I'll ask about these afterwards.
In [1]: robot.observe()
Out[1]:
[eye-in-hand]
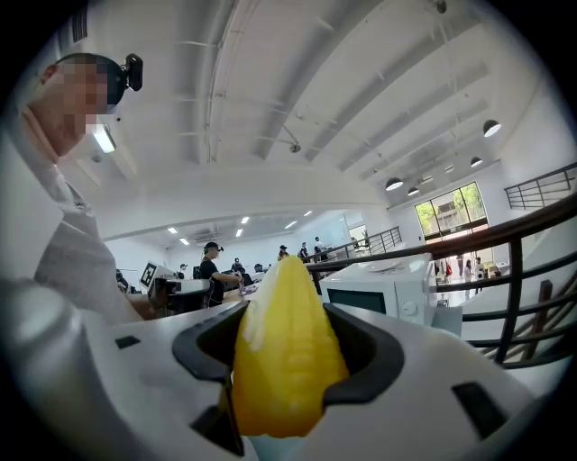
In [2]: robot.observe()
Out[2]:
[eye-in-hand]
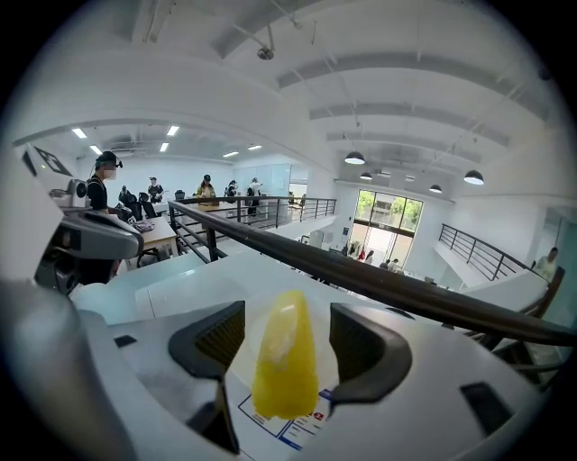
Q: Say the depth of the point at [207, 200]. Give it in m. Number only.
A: 2.20
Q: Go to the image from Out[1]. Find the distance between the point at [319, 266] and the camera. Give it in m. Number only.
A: 1.18
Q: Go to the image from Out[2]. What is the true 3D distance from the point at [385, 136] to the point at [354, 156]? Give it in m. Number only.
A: 2.09
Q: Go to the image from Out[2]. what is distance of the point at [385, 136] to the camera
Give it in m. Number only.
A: 3.30
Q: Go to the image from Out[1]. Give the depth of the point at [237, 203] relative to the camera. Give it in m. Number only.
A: 2.67
